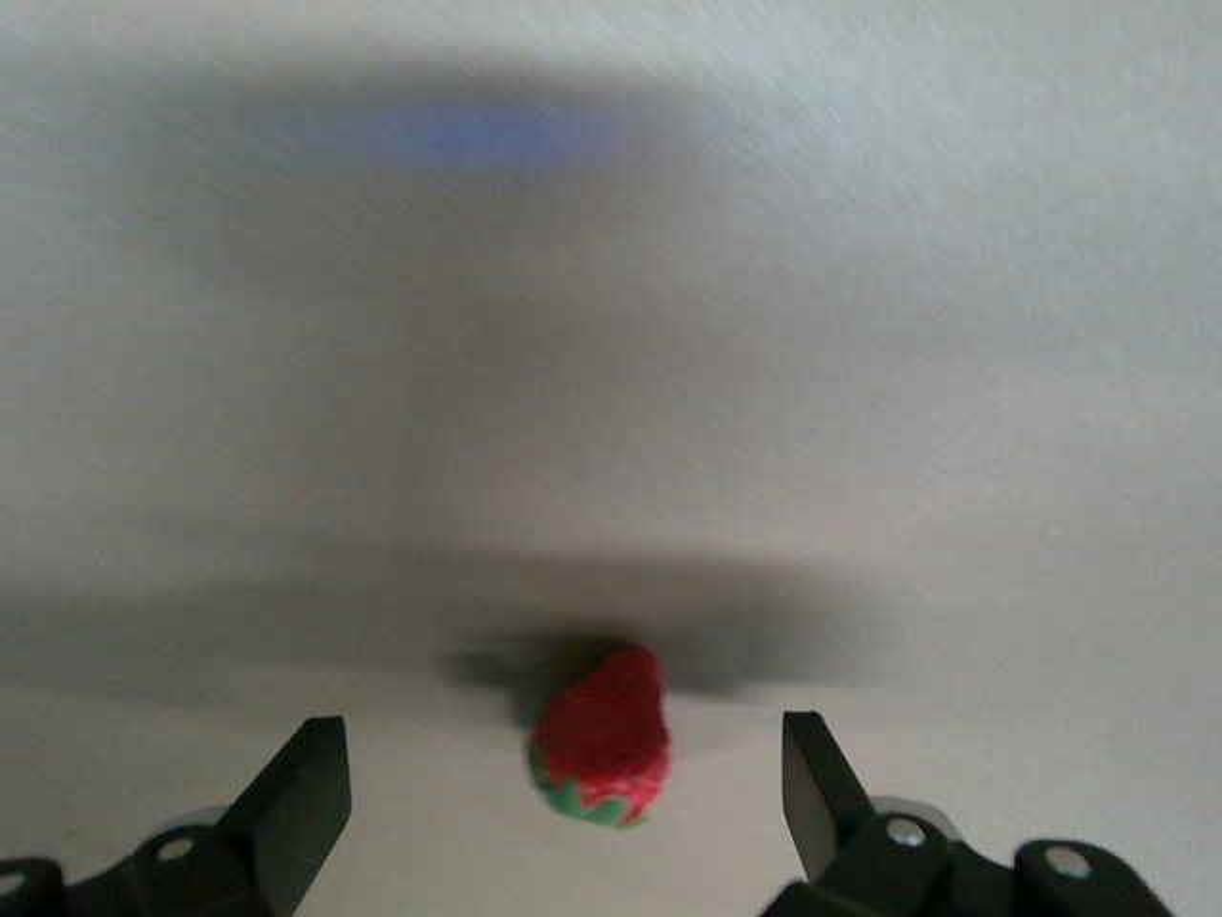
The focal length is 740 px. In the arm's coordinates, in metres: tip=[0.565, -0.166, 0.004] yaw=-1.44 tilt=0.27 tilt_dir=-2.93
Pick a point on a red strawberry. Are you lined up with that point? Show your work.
Red strawberry: at (600, 740)
Spot straight below the gripper: (567, 730)
Offset right in the image ≈ 0.007 m
Offset up in the image ≈ 0.007 m
Image right, in the arm's axes = (cos(yaw), sin(yaw)) = (cos(-1.44), sin(-1.44)) = (0.130, -0.991)
Image up, in the arm's axes = (-sin(yaw), cos(yaw)) = (0.991, 0.130)
Move = offset right × image right + offset up × image up = 0.007 × (0.130, -0.991) + 0.007 × (0.991, 0.130) = (0.008, -0.006) m
New position = tip + move = (0.565, -0.166) + (0.008, -0.006) = (0.573, -0.172) m
Distance to move = √(0.008² + (-0.006)²) = 0.010 m
Lined up (within 0.02 m)? 0.010 < 0.02, so yes
